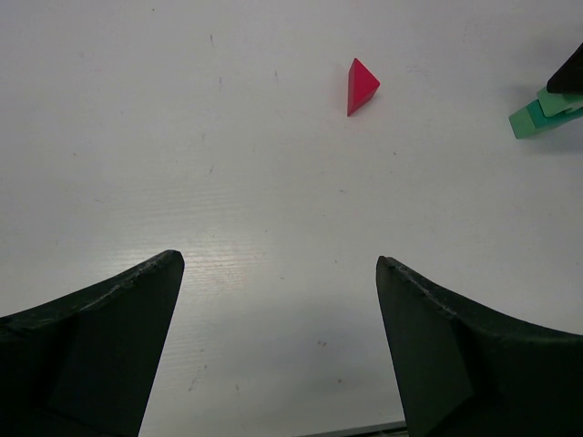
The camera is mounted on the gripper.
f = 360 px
1. Listing them right to left as the camera sees them, which should I name first, the red block at <363, 84> or the long green block at <529, 122>?
The long green block.
2. To guard the long green block at <529, 122> against a sideways collision with the red block at <363, 84>, on which side of the long green block at <529, 122> should a bumper go, right or left?
Left.
